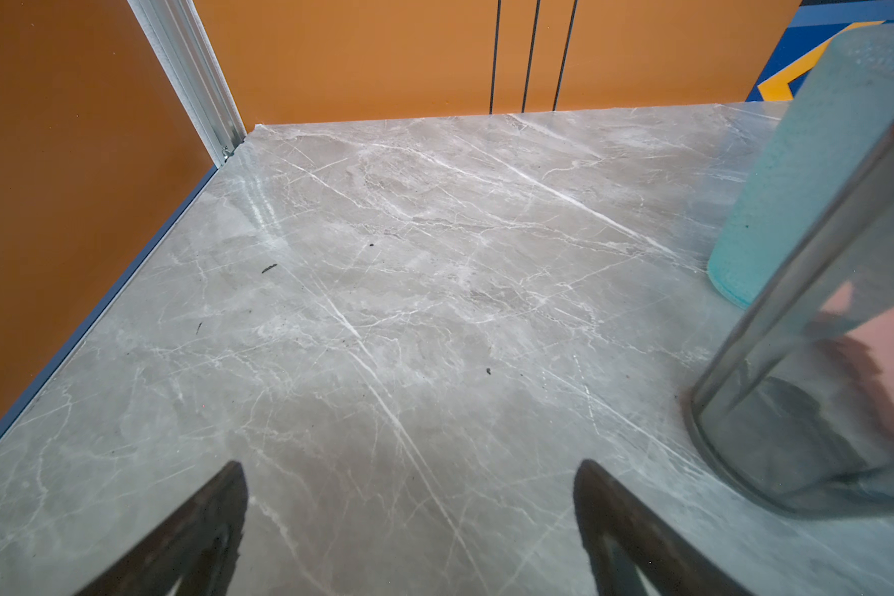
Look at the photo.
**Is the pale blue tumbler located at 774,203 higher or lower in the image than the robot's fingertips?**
Higher.

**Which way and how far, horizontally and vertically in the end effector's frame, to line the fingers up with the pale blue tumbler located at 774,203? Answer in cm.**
Right by 17.7 cm, then up by 4.7 cm.

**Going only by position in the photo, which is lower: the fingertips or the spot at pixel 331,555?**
The spot at pixel 331,555.

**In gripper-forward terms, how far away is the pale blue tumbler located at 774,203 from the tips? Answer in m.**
0.103 m.

